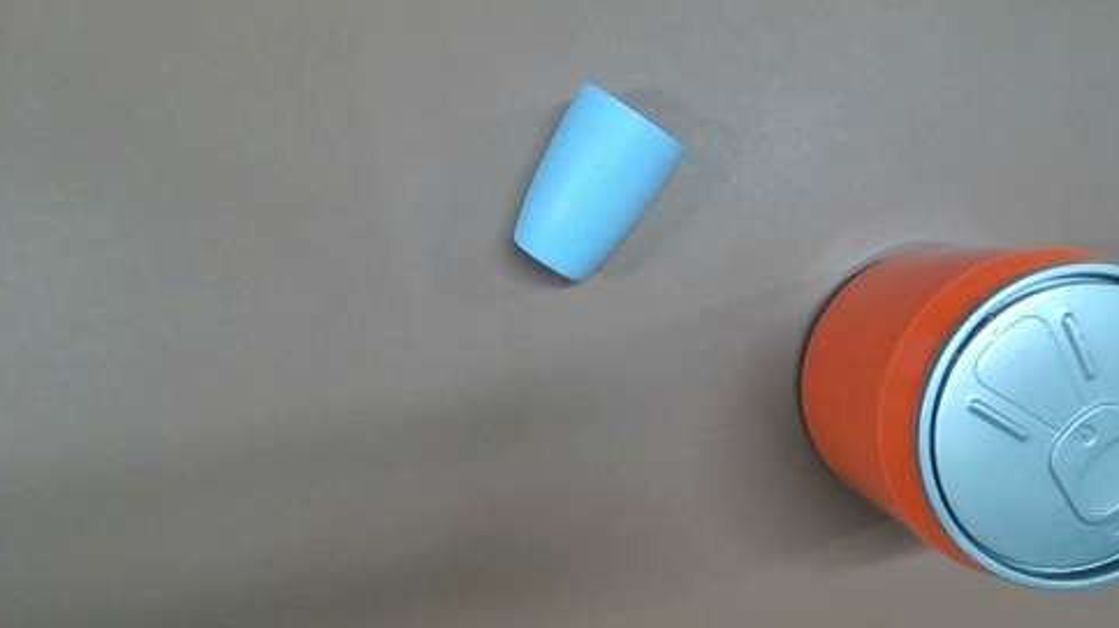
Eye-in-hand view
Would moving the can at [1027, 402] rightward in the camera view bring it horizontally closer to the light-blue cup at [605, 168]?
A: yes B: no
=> B
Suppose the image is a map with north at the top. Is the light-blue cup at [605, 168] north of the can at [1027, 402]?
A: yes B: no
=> A
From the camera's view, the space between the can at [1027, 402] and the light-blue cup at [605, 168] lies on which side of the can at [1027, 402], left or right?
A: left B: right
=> A
